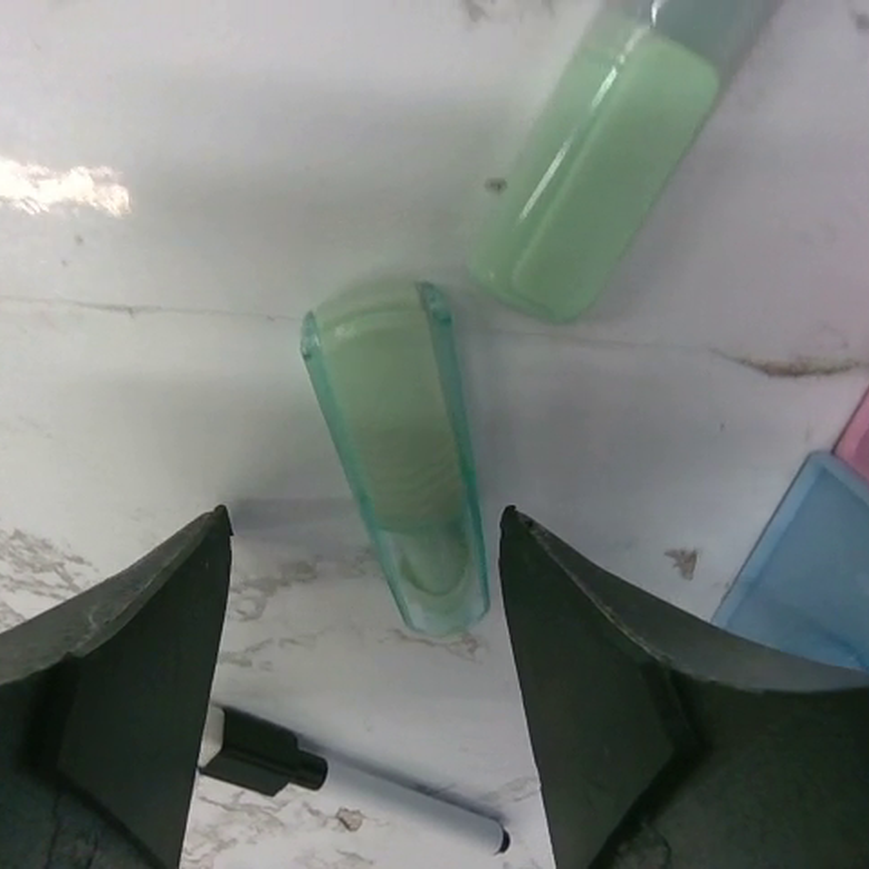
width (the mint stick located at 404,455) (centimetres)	2.6
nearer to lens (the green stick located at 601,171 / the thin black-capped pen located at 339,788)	green stick
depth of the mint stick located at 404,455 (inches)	5.3
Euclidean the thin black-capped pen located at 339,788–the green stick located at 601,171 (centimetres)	17.0
